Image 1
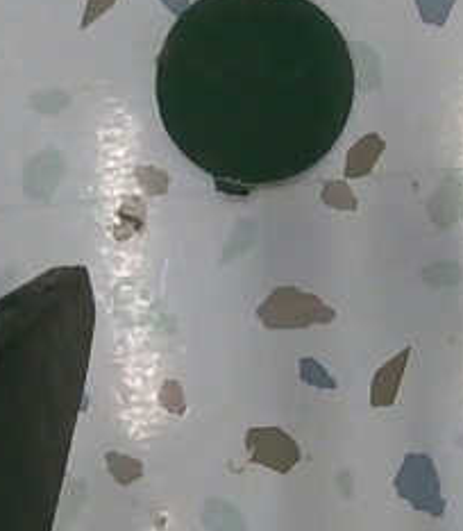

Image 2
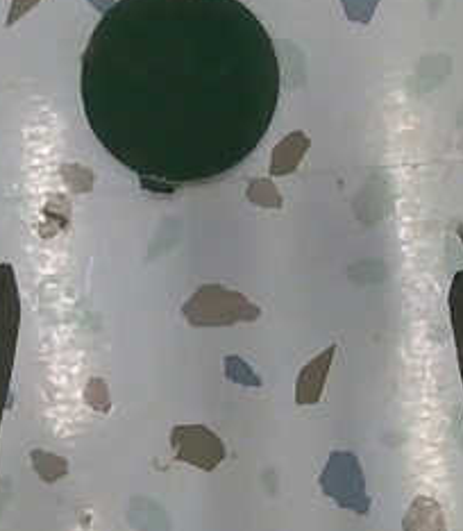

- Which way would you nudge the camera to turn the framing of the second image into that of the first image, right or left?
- left
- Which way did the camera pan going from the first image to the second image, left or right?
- right
